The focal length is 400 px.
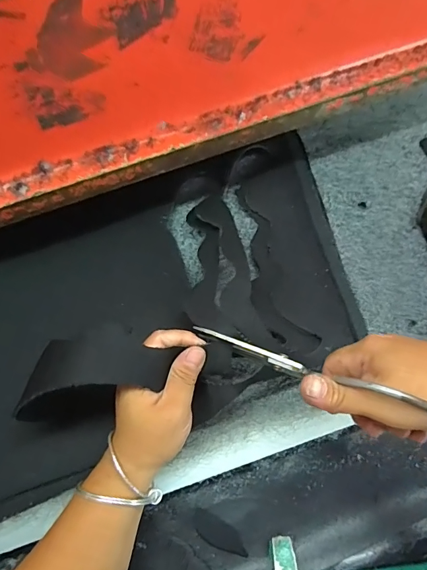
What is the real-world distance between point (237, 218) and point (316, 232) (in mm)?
85

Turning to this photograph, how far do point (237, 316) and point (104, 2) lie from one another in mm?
226

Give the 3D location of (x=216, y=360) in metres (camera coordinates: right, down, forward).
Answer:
(0.003, 0.065, 0.321)

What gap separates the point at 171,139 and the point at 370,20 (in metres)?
0.187

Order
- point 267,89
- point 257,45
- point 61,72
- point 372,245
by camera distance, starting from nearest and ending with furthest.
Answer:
point 61,72 < point 257,45 < point 267,89 < point 372,245

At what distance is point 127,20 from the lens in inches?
11.86

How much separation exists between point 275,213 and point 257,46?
5.68 inches

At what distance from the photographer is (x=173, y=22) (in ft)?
1.026

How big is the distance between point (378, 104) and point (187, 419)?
0.424 metres

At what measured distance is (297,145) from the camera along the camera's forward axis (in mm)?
484

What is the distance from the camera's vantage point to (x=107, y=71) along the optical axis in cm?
32.3

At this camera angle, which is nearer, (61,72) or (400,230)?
(61,72)

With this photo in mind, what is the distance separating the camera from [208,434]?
0.362 m

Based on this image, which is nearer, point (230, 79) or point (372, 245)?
point (230, 79)

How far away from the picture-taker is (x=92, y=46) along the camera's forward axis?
0.304 meters

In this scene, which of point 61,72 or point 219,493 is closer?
point 61,72

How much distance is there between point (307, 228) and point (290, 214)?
2.5 cm

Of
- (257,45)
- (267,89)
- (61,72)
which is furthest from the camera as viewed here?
(267,89)

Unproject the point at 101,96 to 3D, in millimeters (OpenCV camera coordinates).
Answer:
(-86, -137, 337)

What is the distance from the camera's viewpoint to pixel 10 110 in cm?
31.8

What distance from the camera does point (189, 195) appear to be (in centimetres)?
47.6

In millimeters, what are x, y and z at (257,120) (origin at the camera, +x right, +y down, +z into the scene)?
(39, -139, 393)

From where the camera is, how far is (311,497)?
367 millimetres
